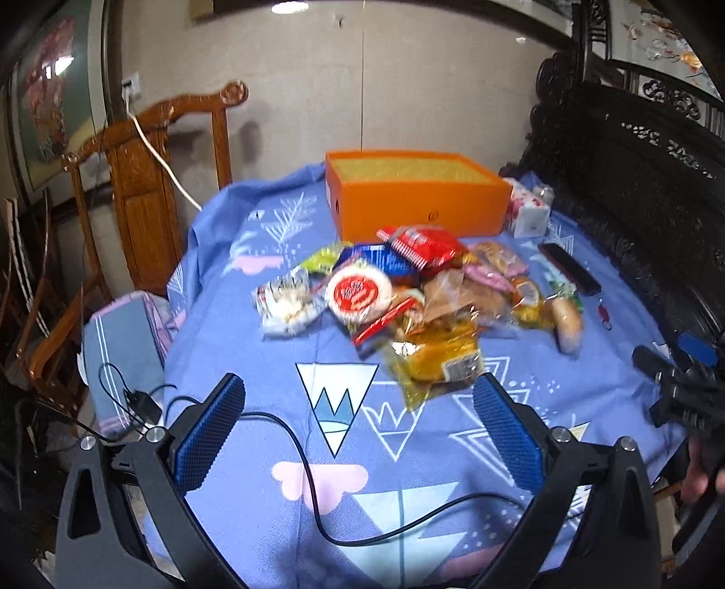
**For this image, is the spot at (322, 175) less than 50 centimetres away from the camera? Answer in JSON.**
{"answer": false}

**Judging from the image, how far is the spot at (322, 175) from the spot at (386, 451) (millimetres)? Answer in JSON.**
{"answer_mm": 661}

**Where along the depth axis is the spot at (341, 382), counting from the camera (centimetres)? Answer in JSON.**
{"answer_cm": 28.3}

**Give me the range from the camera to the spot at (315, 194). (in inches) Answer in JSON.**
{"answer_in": 25.1}

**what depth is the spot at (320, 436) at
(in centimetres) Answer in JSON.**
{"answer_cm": 23.8}

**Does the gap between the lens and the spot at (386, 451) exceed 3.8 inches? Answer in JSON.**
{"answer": true}

